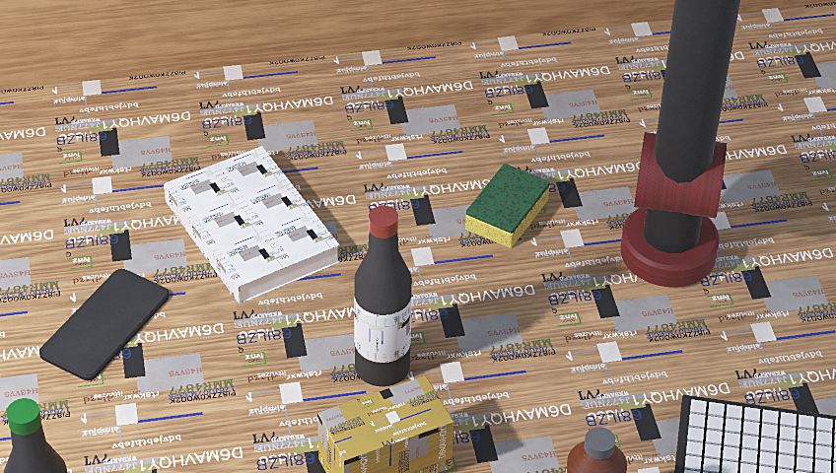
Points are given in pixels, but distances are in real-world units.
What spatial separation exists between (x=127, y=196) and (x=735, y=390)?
0.741 m

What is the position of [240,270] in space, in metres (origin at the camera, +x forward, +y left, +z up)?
(2.250, 0.198, -0.038)

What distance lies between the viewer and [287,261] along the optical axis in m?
2.261

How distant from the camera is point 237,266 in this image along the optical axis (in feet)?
7.396

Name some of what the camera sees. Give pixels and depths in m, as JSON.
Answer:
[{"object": "box", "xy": [387, 433], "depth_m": 2.031}, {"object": "sponge", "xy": [507, 205], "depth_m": 2.327}]

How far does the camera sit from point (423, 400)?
2.061 m

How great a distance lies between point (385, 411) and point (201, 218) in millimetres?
388

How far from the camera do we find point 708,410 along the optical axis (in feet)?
7.026

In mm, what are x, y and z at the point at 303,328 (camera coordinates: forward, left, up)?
(2231, 127, -102)

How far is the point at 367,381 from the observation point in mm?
2176

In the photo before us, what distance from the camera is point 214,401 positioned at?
7.073 ft

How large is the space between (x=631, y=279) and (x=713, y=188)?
16.5cm

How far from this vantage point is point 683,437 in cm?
211.6

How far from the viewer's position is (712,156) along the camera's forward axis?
2178 millimetres

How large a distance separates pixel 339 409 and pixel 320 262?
27.9 cm

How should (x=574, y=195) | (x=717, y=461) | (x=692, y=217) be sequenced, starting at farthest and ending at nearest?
(x=574, y=195) > (x=692, y=217) > (x=717, y=461)

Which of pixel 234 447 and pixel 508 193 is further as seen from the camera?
pixel 508 193

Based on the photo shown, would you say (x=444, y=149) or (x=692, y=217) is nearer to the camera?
(x=692, y=217)
